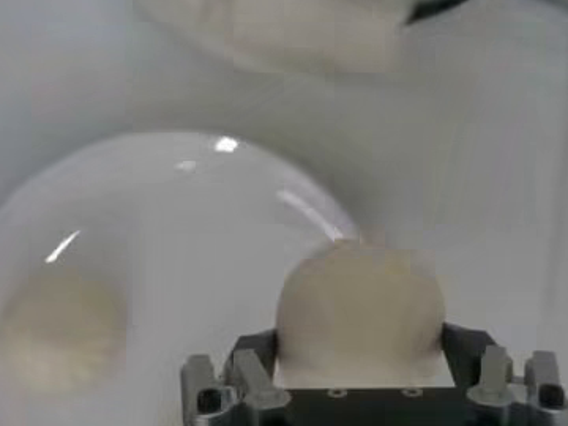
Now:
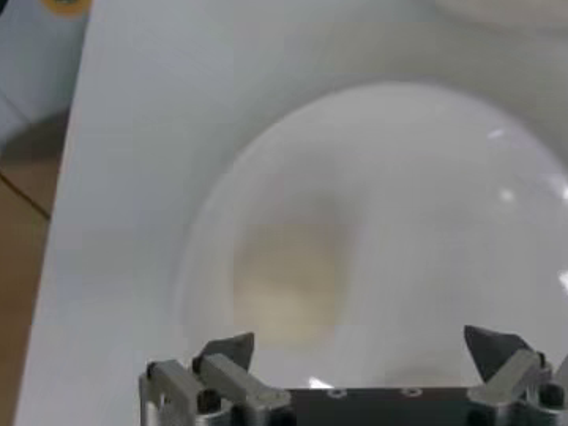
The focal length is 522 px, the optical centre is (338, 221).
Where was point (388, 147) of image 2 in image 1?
[157, 192]
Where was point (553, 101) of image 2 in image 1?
[325, 138]
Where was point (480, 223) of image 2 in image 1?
[257, 257]
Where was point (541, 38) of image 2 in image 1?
[311, 80]
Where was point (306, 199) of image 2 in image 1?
[73, 248]
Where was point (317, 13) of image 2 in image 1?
[78, 62]
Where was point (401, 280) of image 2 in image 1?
[181, 318]
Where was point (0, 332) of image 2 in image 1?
out of view
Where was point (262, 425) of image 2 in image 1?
on the gripper
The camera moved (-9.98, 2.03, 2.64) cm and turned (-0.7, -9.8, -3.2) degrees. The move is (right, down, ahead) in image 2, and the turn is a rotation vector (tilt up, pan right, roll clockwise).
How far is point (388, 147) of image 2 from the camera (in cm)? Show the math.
Match in image 1: (157, 192)
Lens distortion: small
Without the rotation = (157, 192) rotated by (0.7, 9.8, 3.2) degrees = (254, 180)
Disparity in x = 254 - 388 = -134 px
Pixels from centre = 254 - 338 = -84 px
Depth = (focal length * move right - pixels from centre * move ahead) / disparity = (522 * (-9.98) - (-84) * 2.64) / (-134) = (-5209.56 - (-221.76)) / (-134) = -4987.8 / (-134) = 37.2 cm
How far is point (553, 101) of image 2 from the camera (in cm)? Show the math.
Match in image 1: (325, 138)
Lens distortion: small
Without the rotation = (325, 138) rotated by (0.7, 9.8, 3.2) degrees = (420, 132)
Disparity in x = 420 - 553 = -133 px
Pixels from centre = 420 - 338 = 82 px
Depth = (focal length * move right - pixels from centre * move ahead) / disparity = (522 * (-9.98) - 82 * 2.64) / (-133) = (-5209.56 - 216.48) / (-133) = -5426.04 / (-133) = 40.8 cm
